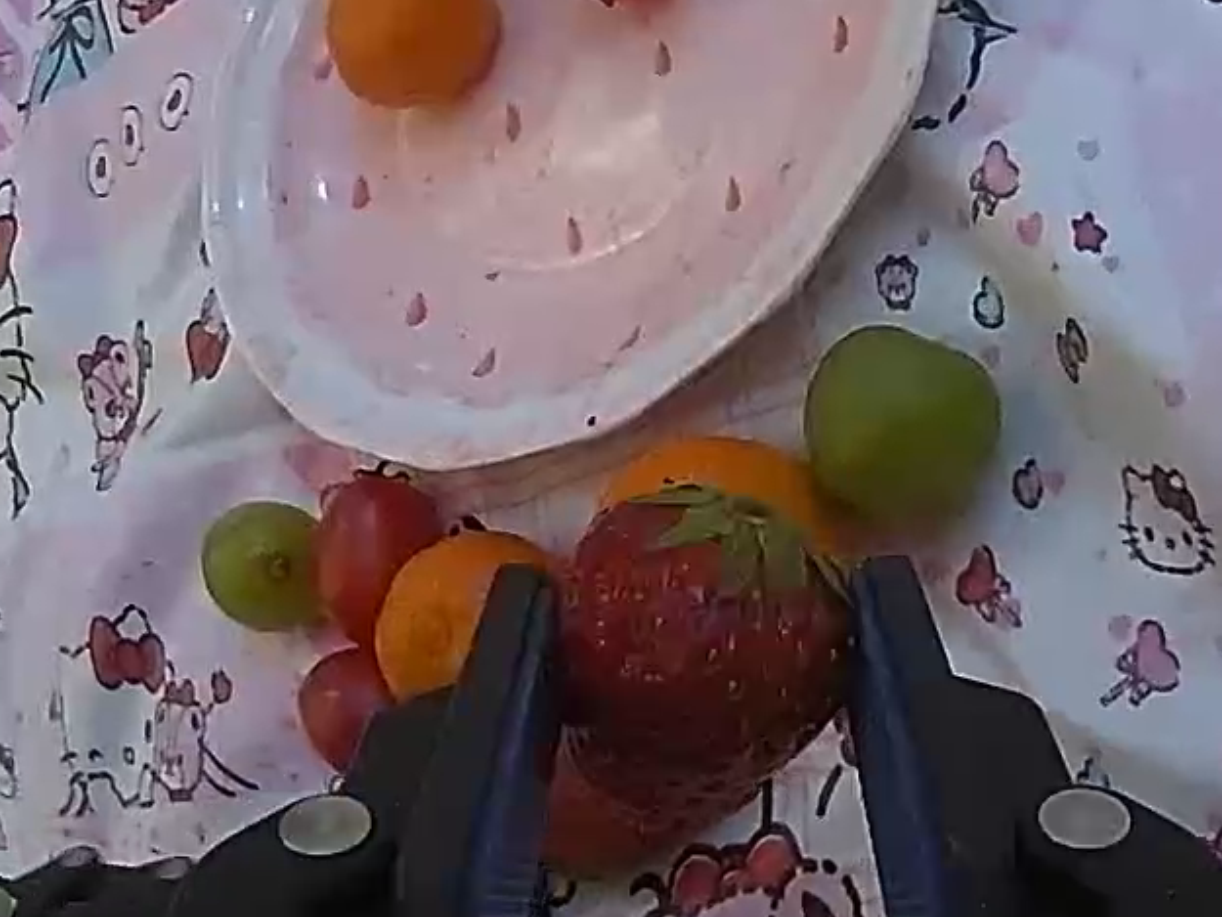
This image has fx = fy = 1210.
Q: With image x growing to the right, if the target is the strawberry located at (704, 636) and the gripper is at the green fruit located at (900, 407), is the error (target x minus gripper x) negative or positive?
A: negative
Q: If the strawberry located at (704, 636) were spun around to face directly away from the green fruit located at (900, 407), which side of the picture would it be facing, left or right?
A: left
